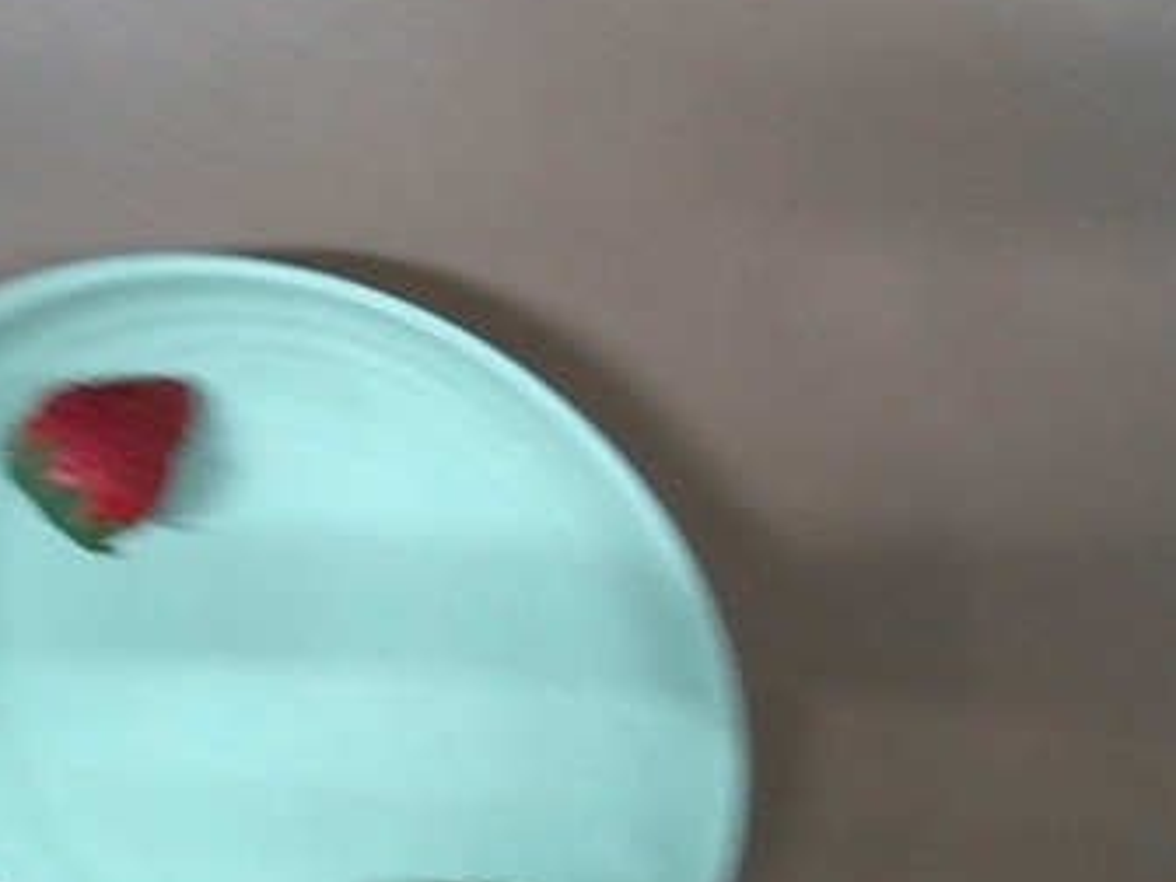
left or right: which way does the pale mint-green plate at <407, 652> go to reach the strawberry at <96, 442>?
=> left
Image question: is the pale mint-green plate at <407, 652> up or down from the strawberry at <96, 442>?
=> down
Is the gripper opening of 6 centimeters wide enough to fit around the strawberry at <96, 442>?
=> yes
